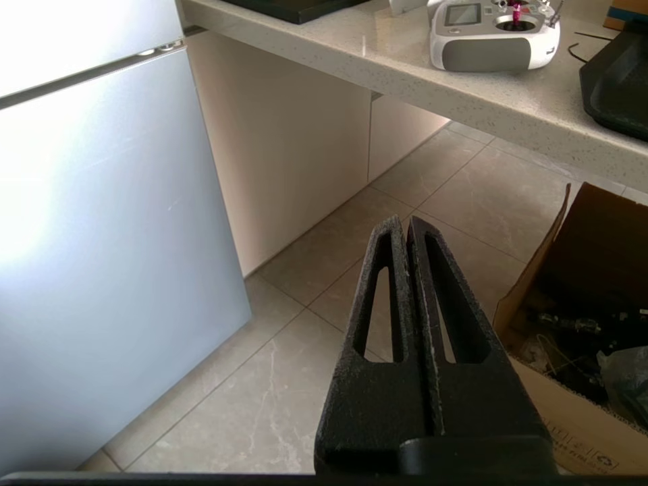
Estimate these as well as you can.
[request] Which object has the greater depth, the tiled floor at <272, 398> or the speckled pale stone counter at <366, 61>? Answer in a sentence.
[reply] The tiled floor lies farther out.
[request] camera to the open brown cardboard box at <637, 325> distance pls
Tell me briefly.
[reply] Close to 1.044 meters.
[request] Work out which of the spot at <49, 177> and the spot at <223, 387> is closer to the camera. Answer in a sentence.
[reply] That's the spot at <49, 177>.
[request] When you look at this picture and think about how far things are from the camera, which would you say is nearer, the spot at <231, 401> or the spot at <163, 239>? Tell me briefly.
[reply] The spot at <163, 239>, it seems.
[request] What's the 3D distance the speckled pale stone counter at <366, 61> to the tiled floor at <272, 398>? Tell me briefly.
[reply] Roughly 0.861 meters.
